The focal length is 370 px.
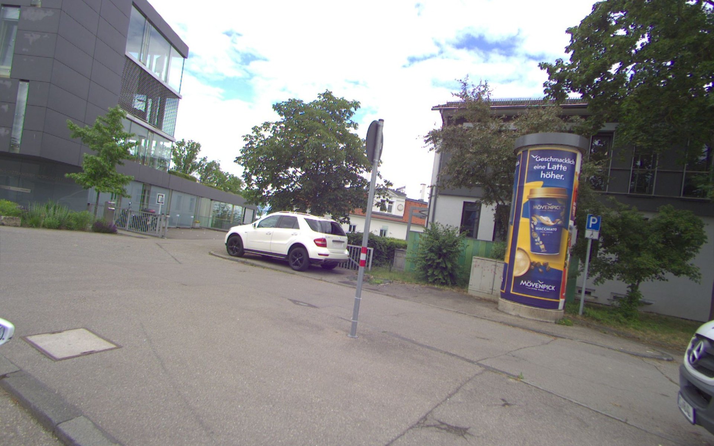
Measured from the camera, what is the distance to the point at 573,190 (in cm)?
839

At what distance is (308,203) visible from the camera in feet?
59.2

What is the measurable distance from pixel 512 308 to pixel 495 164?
4398mm

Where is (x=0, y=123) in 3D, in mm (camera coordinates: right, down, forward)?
(-16012, -4724, 16424)

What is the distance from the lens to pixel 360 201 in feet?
49.7

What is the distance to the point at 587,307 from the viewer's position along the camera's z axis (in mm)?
12248

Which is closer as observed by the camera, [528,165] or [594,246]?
[528,165]

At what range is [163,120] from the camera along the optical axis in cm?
2584

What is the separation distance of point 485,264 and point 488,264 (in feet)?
0.25

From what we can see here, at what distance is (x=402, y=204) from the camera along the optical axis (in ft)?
150

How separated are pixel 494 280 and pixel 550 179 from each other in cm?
383

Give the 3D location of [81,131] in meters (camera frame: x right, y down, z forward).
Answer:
(-11.52, -4.04, 15.25)

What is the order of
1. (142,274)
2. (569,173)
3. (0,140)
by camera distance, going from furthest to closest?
(0,140)
(569,173)
(142,274)

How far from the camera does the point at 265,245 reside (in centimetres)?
1234

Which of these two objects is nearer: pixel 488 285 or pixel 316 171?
pixel 488 285

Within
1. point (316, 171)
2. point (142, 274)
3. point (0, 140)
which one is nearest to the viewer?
point (142, 274)

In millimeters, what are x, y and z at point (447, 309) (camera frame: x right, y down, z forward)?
(2091, 1736, 8646)

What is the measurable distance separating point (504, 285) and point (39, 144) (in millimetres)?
19778

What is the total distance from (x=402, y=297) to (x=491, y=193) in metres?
4.32

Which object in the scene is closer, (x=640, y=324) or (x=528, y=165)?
(x=528, y=165)

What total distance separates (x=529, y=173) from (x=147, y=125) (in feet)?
78.7

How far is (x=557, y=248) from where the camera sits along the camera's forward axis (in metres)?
8.31

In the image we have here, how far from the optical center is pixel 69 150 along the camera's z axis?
58.4ft
